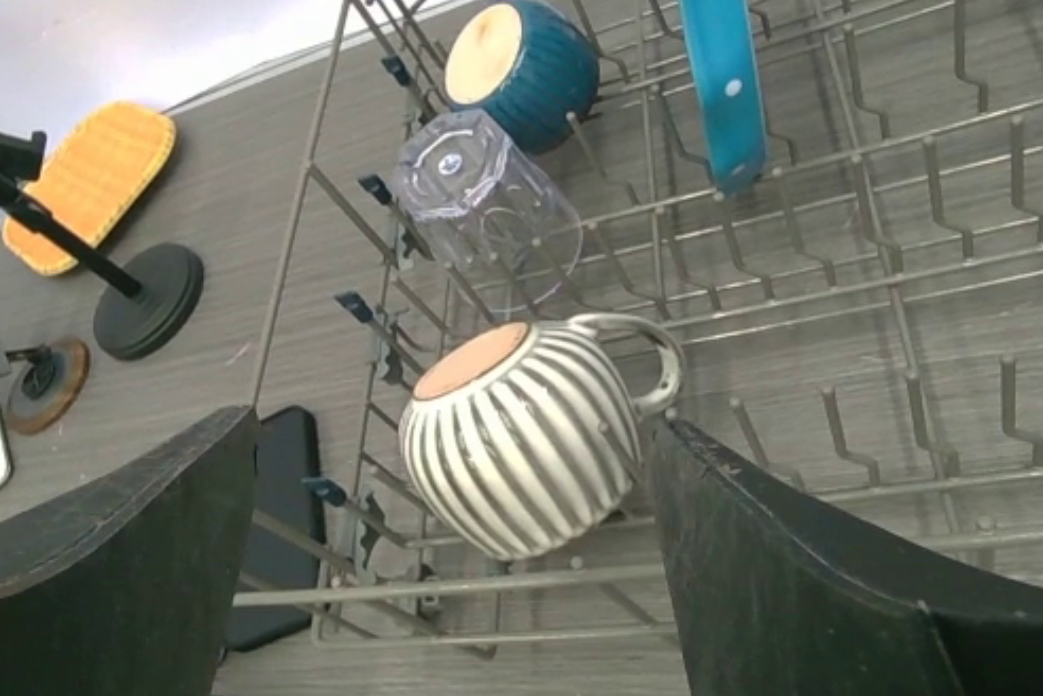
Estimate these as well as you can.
**Someone directly behind the camera, looking where it looks, wants to face the stand near (153, 293). Should they turn right or left?**
Left

**Is the horizontal gap from the dish rack near (908, 321) to the right edge bigger than half the image width?**
No

**Suppose the dish rack near (908, 321) moved straight down the image without any sideways drift. Would it end up in the left half of the frame?**
No

